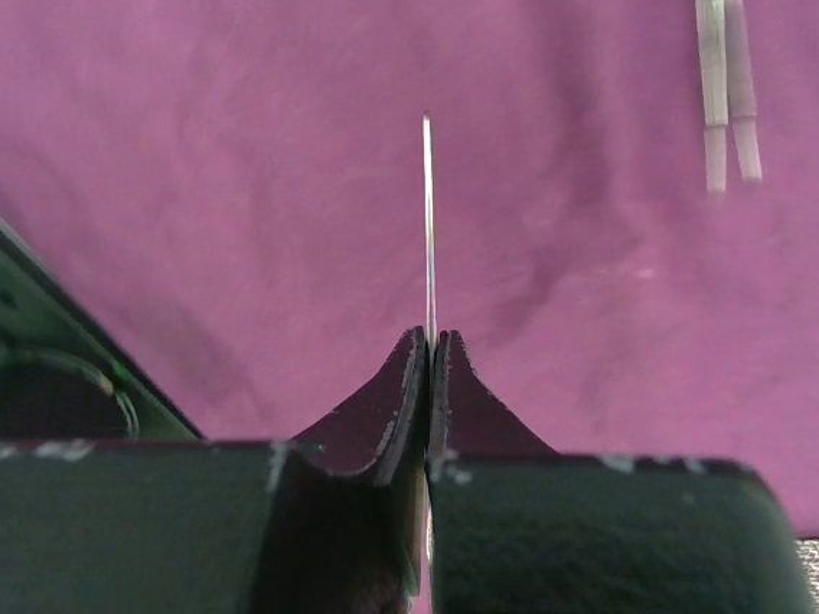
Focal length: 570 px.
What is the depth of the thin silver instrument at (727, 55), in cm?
18.6
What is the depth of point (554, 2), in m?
0.173
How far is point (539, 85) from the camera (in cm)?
18.7
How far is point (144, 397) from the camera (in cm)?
25.1
